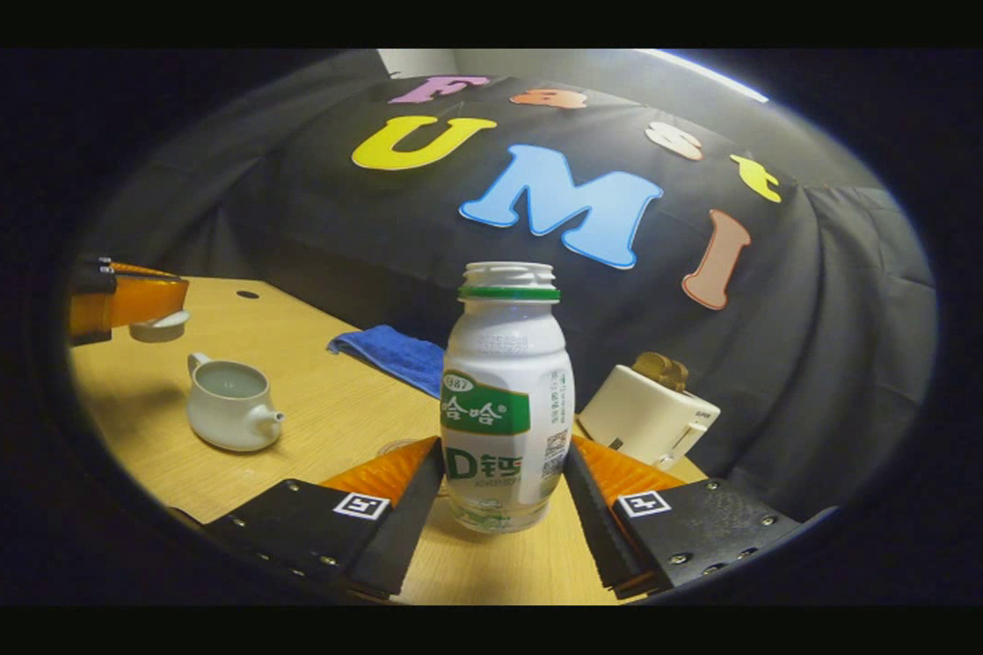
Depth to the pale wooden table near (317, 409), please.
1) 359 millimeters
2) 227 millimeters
2
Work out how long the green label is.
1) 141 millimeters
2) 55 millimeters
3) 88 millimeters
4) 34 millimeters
4
